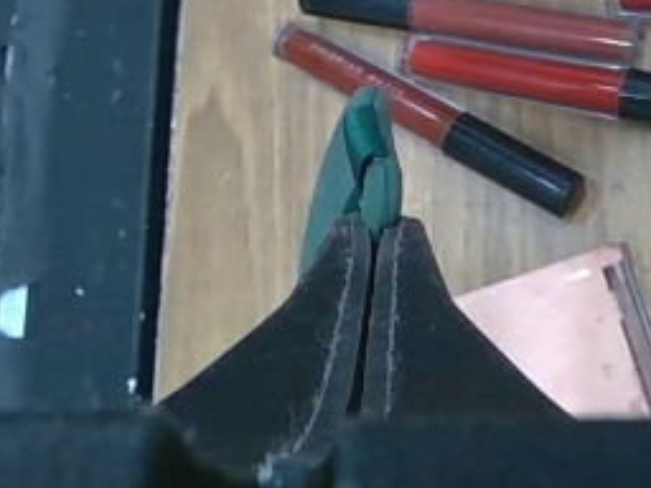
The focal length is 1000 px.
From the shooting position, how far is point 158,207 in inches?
13.13

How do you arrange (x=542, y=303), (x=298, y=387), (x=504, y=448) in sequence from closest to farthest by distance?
1. (x=504, y=448)
2. (x=298, y=387)
3. (x=542, y=303)

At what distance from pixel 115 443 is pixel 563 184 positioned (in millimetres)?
228

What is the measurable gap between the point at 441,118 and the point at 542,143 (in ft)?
0.095

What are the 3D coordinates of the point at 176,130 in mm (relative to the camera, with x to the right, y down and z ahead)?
(-48, -37, 329)

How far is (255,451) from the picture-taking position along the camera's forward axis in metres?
0.072

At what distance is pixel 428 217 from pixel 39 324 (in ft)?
0.470

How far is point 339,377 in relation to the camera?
91mm

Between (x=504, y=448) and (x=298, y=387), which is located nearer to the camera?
(x=504, y=448)

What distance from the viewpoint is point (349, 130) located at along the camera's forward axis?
0.154 m

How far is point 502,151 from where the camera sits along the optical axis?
0.263m

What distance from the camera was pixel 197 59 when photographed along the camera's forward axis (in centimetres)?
32.7

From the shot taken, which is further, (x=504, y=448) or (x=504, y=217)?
(x=504, y=217)

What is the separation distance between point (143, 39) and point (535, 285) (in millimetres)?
163

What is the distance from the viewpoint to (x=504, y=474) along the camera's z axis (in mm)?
34

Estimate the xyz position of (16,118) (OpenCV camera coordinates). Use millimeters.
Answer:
(-108, -45, 360)

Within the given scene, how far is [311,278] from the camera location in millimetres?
121

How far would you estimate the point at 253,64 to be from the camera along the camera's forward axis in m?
0.317

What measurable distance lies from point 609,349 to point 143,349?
0.152 m

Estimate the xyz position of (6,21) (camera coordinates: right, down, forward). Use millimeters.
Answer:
(-115, -81, 365)

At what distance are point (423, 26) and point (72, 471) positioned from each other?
25.7 centimetres

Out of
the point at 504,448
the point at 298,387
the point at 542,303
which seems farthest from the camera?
the point at 542,303
